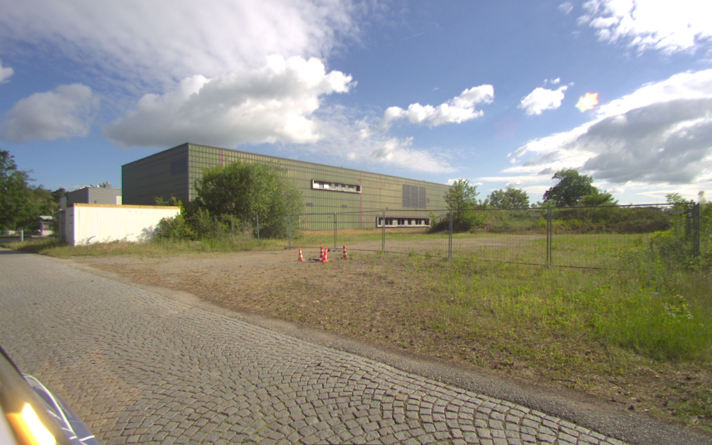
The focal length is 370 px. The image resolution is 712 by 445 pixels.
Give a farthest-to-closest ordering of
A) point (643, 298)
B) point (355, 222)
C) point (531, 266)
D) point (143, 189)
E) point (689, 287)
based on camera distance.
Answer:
1. point (355, 222)
2. point (143, 189)
3. point (531, 266)
4. point (689, 287)
5. point (643, 298)

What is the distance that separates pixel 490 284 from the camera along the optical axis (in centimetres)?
833

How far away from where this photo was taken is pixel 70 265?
13.7m

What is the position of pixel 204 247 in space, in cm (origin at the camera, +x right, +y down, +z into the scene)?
(-854, 148, 2167)

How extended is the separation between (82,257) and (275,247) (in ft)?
29.4

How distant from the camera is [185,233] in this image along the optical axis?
25117mm

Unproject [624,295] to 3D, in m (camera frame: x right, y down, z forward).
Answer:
(4.56, 1.21, 6.16)

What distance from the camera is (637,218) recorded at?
55120 millimetres

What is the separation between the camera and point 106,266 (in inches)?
521

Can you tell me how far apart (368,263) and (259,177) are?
20.1m

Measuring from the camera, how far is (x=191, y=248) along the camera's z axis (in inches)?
838

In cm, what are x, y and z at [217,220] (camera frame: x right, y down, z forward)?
(-965, -5, 2676)

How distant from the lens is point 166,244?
22696 millimetres

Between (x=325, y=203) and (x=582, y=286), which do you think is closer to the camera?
(x=582, y=286)

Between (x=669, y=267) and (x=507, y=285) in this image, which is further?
(x=669, y=267)

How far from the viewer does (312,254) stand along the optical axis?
15823mm

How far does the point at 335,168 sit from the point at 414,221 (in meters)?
24.2

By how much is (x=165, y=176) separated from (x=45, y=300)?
136 feet

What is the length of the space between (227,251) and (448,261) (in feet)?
38.8

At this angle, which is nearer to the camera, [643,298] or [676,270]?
[643,298]

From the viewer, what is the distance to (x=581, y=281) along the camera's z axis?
779 centimetres

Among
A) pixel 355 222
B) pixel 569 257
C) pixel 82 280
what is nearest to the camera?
pixel 82 280

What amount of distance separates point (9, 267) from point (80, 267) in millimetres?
2806
